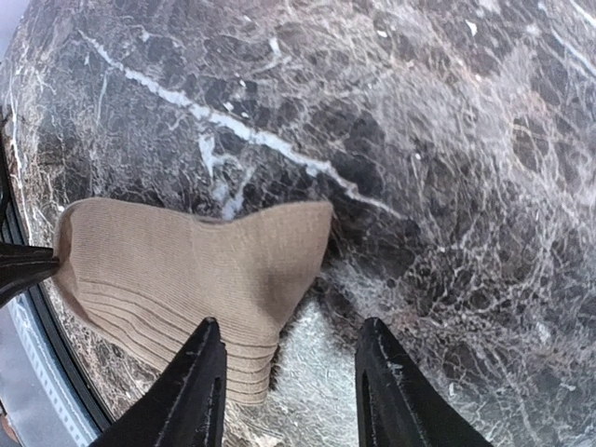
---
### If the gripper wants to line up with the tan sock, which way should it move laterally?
left

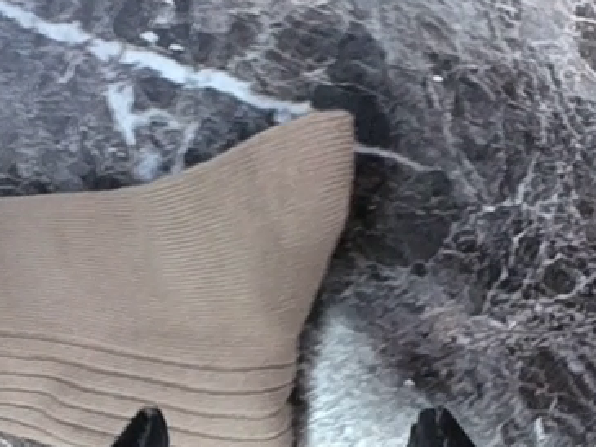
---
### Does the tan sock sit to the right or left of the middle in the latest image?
left

